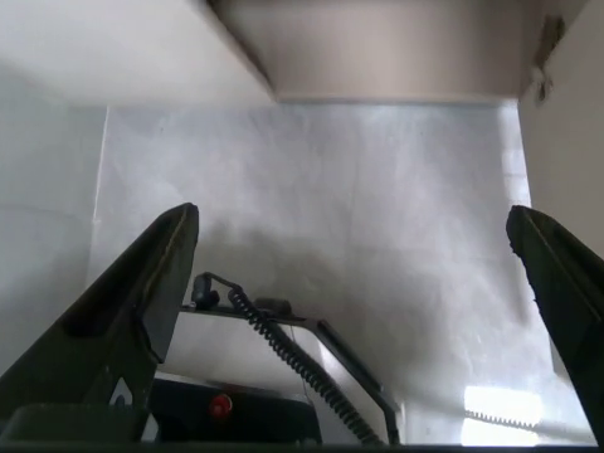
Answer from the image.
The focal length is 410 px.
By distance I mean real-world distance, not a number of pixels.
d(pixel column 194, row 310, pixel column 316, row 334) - 18.0 cm
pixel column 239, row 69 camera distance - 56.5 cm
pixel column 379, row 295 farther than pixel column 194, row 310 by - 14.0 cm
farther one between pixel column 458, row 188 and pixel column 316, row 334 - pixel column 458, row 188
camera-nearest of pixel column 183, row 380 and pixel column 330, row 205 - pixel column 183, row 380
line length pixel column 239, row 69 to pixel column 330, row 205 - 30.3 cm
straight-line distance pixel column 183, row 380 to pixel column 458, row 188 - 53.7 cm
